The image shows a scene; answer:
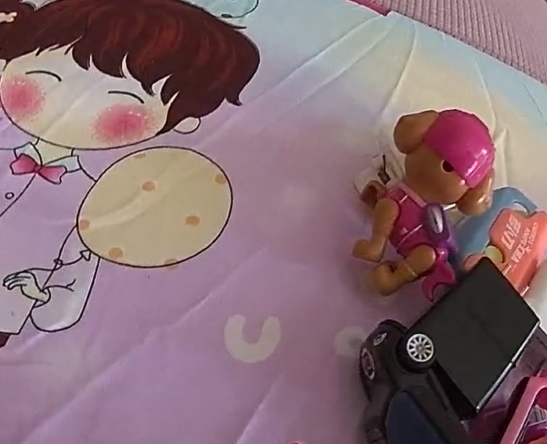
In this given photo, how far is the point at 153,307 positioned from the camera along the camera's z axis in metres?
0.172

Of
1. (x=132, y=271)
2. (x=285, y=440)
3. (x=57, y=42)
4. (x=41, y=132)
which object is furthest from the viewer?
(x=57, y=42)

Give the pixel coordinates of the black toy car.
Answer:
(399,379)

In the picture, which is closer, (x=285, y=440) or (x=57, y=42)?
(x=285, y=440)

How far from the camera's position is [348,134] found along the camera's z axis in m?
0.249

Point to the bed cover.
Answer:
(37, 339)

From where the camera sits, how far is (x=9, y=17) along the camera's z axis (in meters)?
0.247

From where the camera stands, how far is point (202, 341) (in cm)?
16.9

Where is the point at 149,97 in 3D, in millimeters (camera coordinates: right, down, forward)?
(-60, -62, 231)

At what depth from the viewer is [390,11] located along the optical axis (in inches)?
14.39

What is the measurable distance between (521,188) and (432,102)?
0.074m

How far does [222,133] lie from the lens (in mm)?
229

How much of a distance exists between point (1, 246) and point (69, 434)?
0.265ft

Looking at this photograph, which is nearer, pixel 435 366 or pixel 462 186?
pixel 435 366

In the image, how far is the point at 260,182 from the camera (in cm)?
21.7

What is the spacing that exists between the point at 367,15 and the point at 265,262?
0.237 meters

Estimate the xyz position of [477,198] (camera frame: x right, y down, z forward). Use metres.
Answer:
(0.083, -0.010, 0.187)

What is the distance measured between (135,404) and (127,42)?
7.70 inches

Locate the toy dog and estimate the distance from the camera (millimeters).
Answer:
(427, 198), 190 millimeters

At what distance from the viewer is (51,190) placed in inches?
7.57
